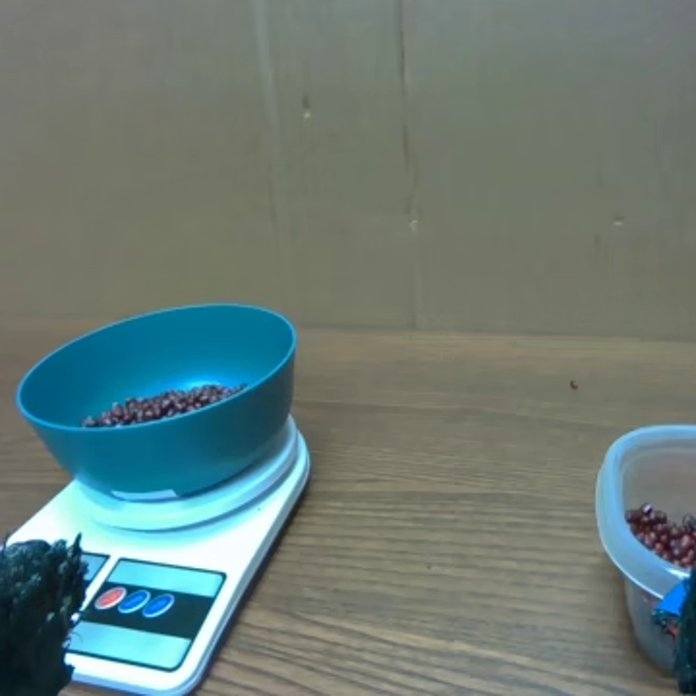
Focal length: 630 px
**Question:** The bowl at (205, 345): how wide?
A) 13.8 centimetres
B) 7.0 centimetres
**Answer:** A

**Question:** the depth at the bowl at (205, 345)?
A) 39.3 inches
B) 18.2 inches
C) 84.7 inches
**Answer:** B

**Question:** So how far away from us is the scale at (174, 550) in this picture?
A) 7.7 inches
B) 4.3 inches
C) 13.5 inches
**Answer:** C

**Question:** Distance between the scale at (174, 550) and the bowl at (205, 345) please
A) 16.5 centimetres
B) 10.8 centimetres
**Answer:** A

